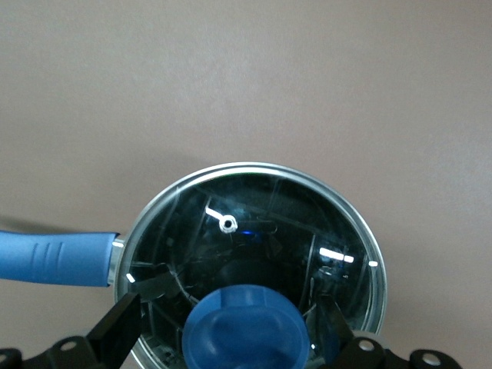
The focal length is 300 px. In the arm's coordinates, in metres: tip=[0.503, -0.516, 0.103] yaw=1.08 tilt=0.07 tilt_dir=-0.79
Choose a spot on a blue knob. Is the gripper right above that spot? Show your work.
Blue knob: pixel (246, 327)
Spot straight below the gripper: (229, 300)
Error right in the image ~ 0.010 m
Error up in the image ~ 0.003 m
Image right, in the arm's axes = (cos(yaw), sin(yaw)) = (cos(1.08), sin(1.08)) = (0.471, 0.882)
Image up, in the arm's axes = (-sin(yaw), cos(yaw)) = (-0.882, 0.471)
Move = error right * image right + error up * image up = 0.010 * (0.471, 0.882) + 0.003 * (-0.882, 0.471) = (0.002, 0.010) m
Goal = tip + move = (0.503, -0.516) + (0.002, 0.010) = (0.505, -0.506) m
Distance to move = sqrt(0.002**2 + 0.010**2) = 0.010 m
Lined up (within 0.02 m)? 0.010 < 0.02, so yes
